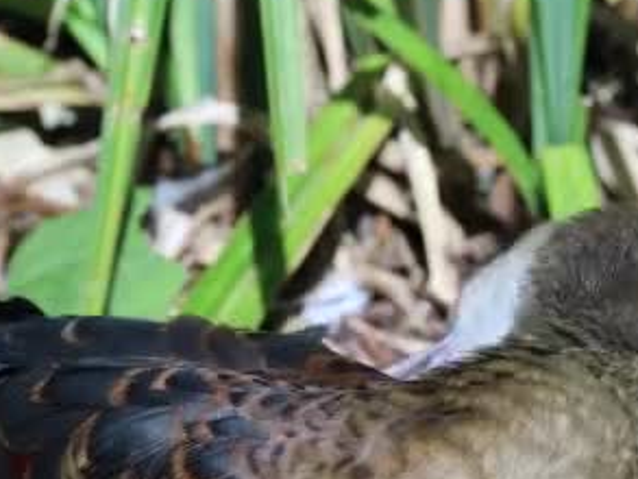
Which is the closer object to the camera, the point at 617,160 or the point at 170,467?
the point at 170,467

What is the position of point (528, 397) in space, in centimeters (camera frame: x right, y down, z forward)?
(26, 20, 250)

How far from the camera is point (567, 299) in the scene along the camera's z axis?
2863 mm

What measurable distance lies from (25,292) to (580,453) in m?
1.12

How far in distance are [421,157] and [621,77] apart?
555 mm

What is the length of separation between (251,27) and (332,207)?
1.17ft

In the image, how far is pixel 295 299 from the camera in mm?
3510

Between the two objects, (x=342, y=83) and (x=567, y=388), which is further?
(x=342, y=83)

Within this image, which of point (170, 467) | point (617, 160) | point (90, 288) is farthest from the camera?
point (617, 160)

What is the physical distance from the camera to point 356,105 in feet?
11.2

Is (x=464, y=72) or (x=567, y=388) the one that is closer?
(x=567, y=388)

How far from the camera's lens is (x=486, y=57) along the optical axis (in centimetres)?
354

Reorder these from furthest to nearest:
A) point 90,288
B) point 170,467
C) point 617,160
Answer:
point 617,160 > point 90,288 > point 170,467

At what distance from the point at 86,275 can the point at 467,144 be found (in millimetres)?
728

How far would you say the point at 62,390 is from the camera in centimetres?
252

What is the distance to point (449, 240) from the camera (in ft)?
11.8

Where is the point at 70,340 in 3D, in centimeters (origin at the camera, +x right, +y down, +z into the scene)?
(-32, 13, 262)

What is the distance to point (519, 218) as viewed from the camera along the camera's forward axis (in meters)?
3.57

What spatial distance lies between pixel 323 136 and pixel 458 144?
0.28 m

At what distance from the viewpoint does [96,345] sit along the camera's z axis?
8.60ft

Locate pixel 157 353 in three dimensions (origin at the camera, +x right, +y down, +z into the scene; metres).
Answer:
(-0.20, 0.15, 2.60)

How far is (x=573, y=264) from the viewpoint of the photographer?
2.93 metres

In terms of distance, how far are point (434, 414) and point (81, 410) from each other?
0.43 metres
